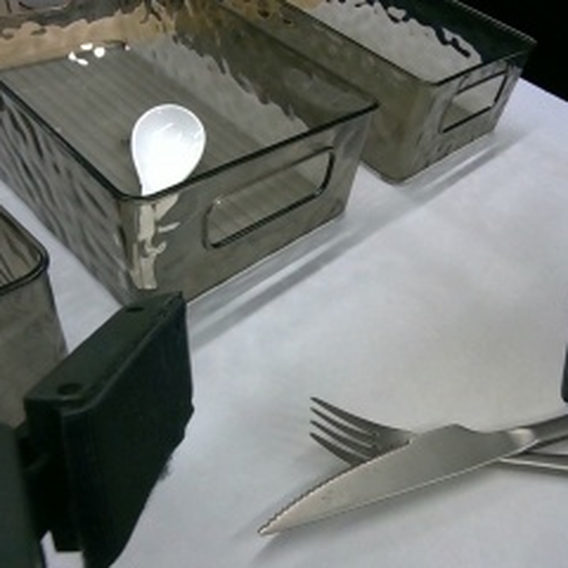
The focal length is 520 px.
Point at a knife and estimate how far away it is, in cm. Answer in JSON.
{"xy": [450, 450], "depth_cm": 21.8}
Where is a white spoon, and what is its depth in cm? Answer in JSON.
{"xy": [169, 133], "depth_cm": 31.1}
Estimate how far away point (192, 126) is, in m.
0.316
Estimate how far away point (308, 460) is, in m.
0.214
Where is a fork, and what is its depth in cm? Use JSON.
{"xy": [358, 439], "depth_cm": 22.2}
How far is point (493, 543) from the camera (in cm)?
20.5
